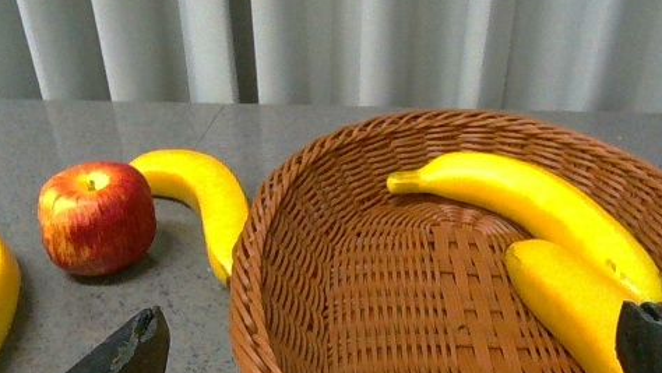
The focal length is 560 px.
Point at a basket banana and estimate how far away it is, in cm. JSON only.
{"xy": [514, 187], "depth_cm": 37.2}
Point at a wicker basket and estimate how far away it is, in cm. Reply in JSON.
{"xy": [395, 362], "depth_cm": 28.3}
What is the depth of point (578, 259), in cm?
30.9
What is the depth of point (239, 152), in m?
0.526
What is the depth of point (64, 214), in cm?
33.2
